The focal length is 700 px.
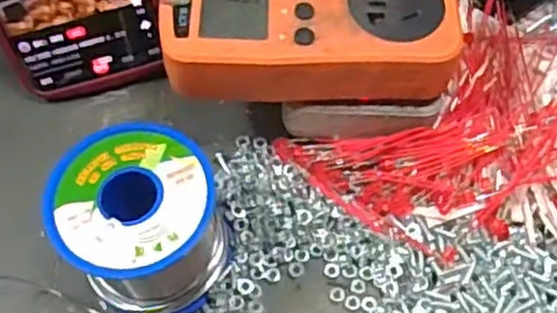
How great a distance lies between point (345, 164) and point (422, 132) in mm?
40

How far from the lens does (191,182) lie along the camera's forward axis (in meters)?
0.282

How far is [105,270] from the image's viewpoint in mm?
266

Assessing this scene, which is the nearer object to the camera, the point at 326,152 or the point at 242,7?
the point at 242,7

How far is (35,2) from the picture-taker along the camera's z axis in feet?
1.145

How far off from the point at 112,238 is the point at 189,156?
0.044 meters

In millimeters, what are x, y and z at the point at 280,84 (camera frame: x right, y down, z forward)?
(1, -31, 301)

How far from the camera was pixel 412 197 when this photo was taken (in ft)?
1.060

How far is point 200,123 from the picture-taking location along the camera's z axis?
0.366 metres

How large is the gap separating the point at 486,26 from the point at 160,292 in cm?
20.5

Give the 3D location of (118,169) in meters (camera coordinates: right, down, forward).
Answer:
(-0.064, 0.005, 0.286)

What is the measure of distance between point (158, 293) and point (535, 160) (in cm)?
18.3

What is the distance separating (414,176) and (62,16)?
0.624 ft

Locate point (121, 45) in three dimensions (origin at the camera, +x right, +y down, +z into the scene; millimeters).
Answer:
(-81, -57, 370)

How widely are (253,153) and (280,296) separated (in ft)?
0.241

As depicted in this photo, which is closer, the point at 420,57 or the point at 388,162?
the point at 420,57

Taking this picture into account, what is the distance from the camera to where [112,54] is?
0.371m

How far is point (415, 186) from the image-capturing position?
12.75 inches

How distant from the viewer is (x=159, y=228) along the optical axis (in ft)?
0.896

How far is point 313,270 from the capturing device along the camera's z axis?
1.057ft
